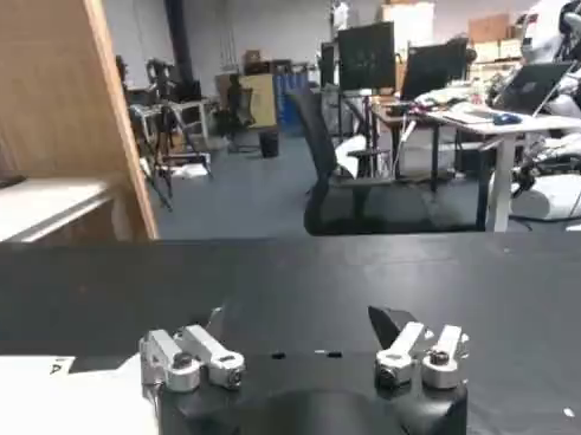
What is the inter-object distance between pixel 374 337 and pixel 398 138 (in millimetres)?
1971

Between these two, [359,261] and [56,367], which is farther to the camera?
[359,261]

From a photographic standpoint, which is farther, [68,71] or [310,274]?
[68,71]

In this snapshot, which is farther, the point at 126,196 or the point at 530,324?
the point at 126,196

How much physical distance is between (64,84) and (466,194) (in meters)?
2.860

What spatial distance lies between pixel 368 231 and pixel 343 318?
1237mm

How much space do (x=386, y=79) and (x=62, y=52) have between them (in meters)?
1.589

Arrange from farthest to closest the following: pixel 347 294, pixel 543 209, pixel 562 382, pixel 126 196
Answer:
pixel 543 209, pixel 126 196, pixel 347 294, pixel 562 382

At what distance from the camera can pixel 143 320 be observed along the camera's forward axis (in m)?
0.455

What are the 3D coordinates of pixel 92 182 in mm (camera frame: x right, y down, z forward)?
(-667, -117, 1277)

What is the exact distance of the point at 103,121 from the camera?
4.798 ft

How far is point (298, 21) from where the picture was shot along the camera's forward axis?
6.553 m

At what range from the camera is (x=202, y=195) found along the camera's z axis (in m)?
3.888

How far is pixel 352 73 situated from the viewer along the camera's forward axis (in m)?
2.239

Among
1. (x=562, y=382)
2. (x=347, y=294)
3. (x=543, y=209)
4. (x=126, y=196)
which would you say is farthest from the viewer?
(x=543, y=209)

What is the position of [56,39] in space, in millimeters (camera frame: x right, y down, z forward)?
(-841, -637, 1352)

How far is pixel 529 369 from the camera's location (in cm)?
34.1

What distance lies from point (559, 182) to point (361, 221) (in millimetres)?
1710

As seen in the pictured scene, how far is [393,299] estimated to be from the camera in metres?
0.458

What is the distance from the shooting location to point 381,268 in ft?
1.731

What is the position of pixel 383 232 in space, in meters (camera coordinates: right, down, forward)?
(0.390, 0.063, 1.628)

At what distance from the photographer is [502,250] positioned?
0.551m

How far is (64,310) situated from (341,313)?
0.357 m
